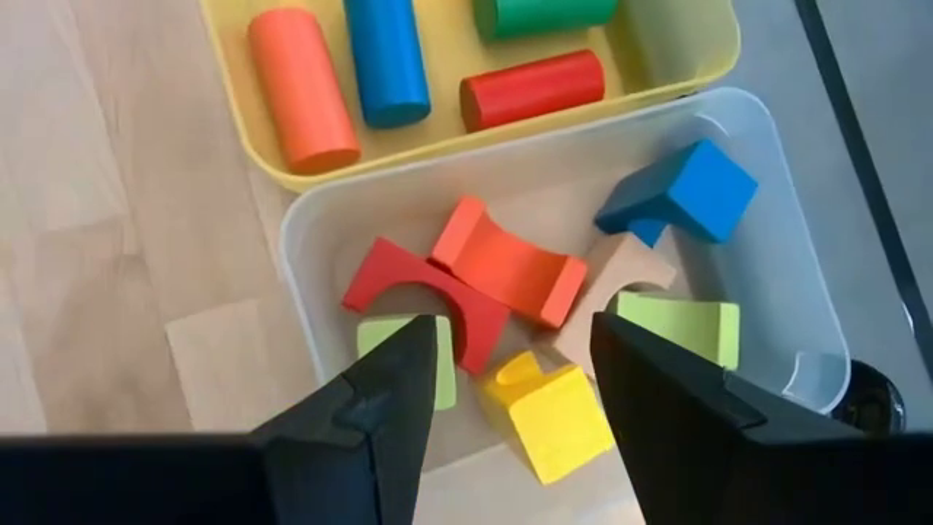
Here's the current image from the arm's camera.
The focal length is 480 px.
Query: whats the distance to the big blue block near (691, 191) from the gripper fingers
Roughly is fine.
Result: approx. 0.11 meters
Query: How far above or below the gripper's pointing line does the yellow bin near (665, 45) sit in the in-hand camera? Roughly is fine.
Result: 0.07 meters up
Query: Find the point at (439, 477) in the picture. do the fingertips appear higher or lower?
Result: higher
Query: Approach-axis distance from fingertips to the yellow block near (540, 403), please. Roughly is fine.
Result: approx. 0.04 meters
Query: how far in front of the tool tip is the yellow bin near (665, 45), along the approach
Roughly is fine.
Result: approx. 0.14 meters
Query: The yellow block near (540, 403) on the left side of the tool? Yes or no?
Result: no
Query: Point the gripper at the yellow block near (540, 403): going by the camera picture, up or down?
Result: down
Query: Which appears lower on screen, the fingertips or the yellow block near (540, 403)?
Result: the yellow block near (540, 403)
